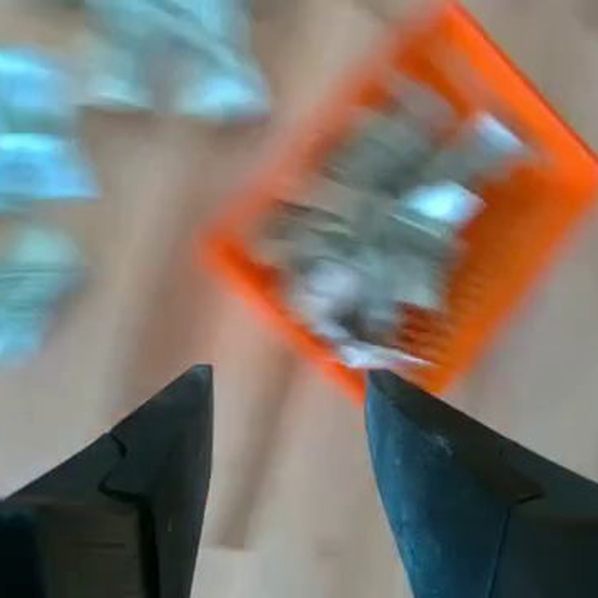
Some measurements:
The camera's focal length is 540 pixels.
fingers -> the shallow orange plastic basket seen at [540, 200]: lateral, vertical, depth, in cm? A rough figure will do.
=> 13 right, 1 up and 16 forward
